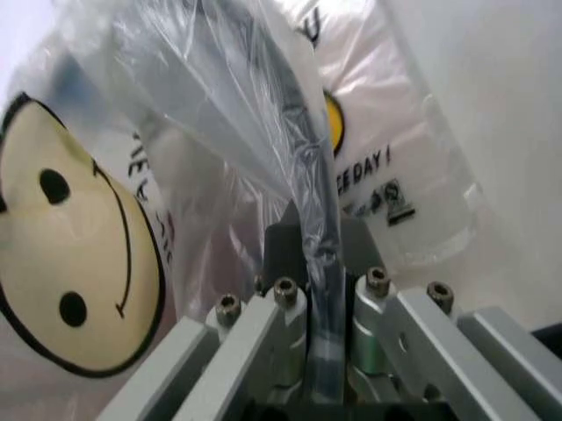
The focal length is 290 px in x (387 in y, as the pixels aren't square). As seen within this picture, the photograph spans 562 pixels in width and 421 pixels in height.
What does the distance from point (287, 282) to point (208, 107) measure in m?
0.08

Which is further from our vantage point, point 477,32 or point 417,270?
point 417,270

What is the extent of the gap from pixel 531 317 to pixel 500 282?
59 mm

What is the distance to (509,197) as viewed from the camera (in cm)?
36.0

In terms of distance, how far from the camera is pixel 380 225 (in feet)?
1.31

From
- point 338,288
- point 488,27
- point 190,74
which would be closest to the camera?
point 338,288

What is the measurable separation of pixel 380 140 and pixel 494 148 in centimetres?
13.8

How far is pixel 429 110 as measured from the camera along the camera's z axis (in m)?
0.34

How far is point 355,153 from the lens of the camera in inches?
15.15

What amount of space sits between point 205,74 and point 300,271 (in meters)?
0.08

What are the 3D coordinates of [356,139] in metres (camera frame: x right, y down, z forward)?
(0.102, -0.071, 0.377)

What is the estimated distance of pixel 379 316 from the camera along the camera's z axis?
0.09 meters

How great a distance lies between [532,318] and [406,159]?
0.871 ft

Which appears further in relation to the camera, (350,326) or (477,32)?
(477,32)

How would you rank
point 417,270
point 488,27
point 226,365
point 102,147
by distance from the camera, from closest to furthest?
point 226,365, point 102,147, point 488,27, point 417,270

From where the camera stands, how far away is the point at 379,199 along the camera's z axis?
15.31 inches

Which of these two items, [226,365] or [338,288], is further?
[338,288]

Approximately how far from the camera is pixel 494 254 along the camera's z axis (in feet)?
1.28

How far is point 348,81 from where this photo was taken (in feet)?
1.16

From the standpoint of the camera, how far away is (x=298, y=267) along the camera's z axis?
0.10m

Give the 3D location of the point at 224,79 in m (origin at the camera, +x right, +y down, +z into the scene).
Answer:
(-0.024, -0.044, 0.126)

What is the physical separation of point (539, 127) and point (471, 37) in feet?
0.37

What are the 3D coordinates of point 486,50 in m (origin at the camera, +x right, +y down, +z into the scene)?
(0.235, -0.137, 0.320)
